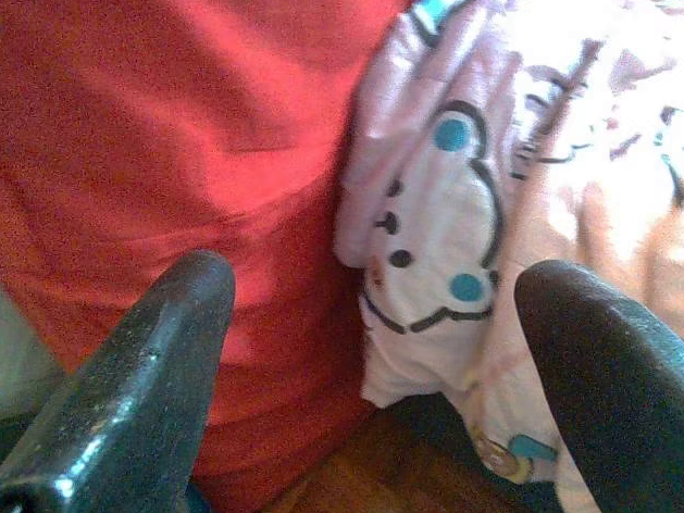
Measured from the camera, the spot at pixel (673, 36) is 45 centimeters away.
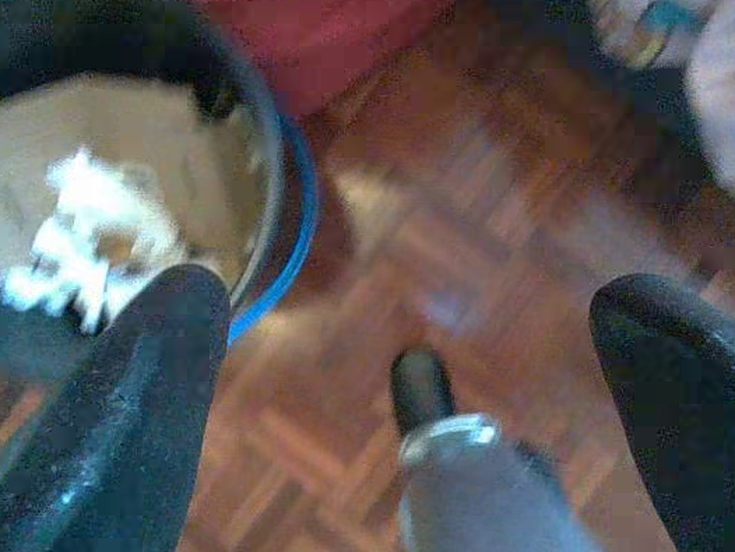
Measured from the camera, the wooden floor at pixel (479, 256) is 67 centimeters away.
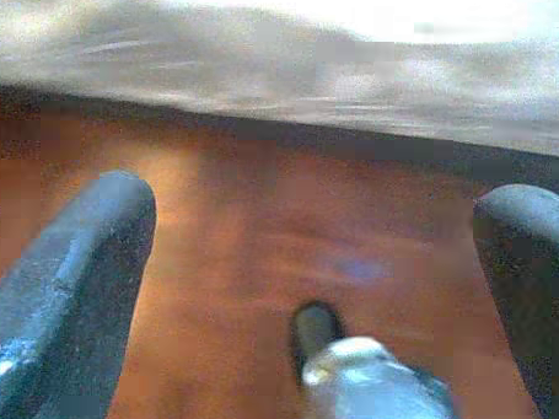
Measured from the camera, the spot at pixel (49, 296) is 6 centimeters away.
